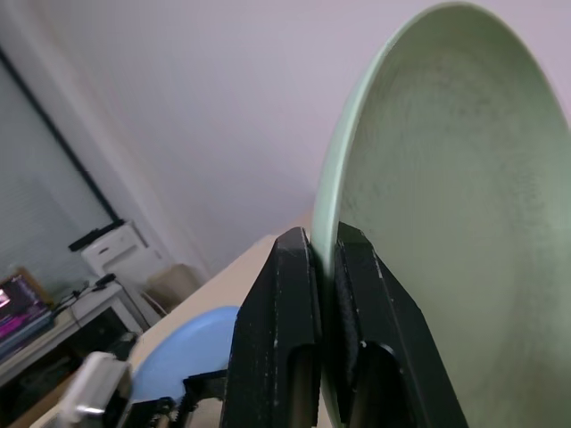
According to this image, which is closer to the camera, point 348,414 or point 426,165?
point 348,414

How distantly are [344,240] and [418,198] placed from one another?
74mm

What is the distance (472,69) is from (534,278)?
11.1 centimetres

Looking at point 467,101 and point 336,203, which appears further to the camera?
point 467,101

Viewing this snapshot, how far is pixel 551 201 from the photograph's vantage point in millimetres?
180

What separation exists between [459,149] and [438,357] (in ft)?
0.407

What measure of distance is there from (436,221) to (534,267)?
0.256ft

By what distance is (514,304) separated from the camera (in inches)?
6.77

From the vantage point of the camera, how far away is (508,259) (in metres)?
0.177

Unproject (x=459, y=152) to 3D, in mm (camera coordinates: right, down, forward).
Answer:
(81, -28, 159)

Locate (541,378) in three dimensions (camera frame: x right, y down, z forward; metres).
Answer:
(0.116, 0.073, 0.155)

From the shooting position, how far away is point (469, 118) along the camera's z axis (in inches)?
6.23

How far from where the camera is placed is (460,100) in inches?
5.94

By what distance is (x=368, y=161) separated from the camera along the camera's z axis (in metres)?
0.118

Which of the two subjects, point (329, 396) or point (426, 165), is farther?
point (426, 165)

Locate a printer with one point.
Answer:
(117, 253)

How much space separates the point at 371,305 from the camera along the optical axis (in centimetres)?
6.5

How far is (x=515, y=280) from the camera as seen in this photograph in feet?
0.577
